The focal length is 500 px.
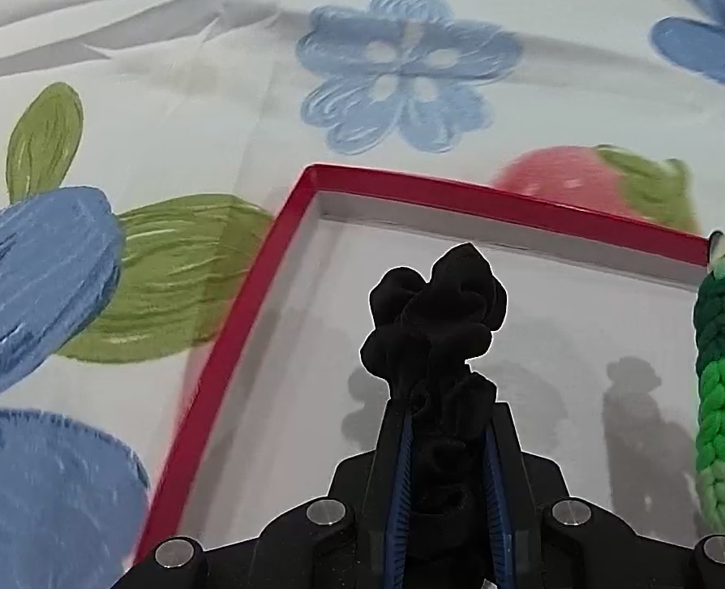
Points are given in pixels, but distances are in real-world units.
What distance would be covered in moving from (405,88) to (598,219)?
0.116 meters

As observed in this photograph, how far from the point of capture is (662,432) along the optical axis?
153 millimetres

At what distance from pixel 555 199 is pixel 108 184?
0.647 ft

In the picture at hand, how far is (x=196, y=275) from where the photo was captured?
18.6 centimetres

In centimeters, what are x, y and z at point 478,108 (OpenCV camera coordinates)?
(5.4, -9.0, 22.5)

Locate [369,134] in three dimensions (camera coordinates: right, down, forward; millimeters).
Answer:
(2, -75, 226)

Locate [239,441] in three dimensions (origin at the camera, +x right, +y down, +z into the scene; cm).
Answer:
(-4.1, 4.7, 15.6)

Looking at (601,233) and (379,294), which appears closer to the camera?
(379,294)

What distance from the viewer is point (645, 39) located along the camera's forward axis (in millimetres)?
244

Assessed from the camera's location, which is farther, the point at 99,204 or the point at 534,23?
the point at 534,23

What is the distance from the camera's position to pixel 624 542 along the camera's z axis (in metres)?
0.065

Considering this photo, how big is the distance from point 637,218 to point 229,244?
0.172m

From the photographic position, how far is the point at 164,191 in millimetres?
202

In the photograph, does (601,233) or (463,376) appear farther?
(601,233)

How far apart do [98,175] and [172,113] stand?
0.047 m

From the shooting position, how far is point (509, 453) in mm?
96

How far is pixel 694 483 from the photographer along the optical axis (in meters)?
0.141

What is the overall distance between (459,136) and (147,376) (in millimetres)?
167

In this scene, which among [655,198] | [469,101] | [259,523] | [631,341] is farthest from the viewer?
[469,101]

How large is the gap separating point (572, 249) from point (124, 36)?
0.842 ft

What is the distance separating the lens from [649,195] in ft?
0.636

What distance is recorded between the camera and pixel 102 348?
0.549ft

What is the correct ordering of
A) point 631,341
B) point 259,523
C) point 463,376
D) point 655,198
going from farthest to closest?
1. point 655,198
2. point 631,341
3. point 259,523
4. point 463,376
